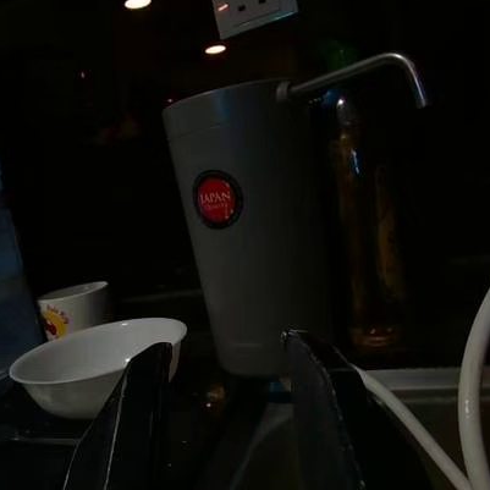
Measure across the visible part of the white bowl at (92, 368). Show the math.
Actual span ≈ 14.8 cm
Endpoints: (33, 398), (183, 324)
Span in pixels = √((183 − 33)² + (398 − 324)²) = 167 px
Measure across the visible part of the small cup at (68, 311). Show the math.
Actual span ≈ 7.9 cm
Endpoints: (43, 318), (108, 301)
Span in pixels = √((108 − 43)² + (318 − 301)²) = 67 px
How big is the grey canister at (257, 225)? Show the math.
Actual span ≈ 20.8 cm
Endpoints: (226, 87), (281, 331)
Span in pixels = √((281 − 226)² + (331 − 87)²) = 250 px
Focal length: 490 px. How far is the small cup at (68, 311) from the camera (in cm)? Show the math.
Depth = focal length × actual span / span in pixels = 490 × 7.9 / 67 = 57.8 cm
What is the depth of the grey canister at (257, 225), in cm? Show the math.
Depth = focal length × actual span / span in pixels = 490 × 20.8 / 250 = 40.8 cm
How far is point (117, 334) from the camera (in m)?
0.517
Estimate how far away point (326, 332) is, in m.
0.446
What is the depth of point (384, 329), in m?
0.457
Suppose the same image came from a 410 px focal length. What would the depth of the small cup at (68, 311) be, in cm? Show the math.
Depth = focal length × actual span / span in pixels = 410 × 7.9 / 67 = 48.3 cm
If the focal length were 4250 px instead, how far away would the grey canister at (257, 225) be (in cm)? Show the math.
Depth = focal length × actual span / span in pixels = 4250 × 20.8 / 250 = 353.6 cm
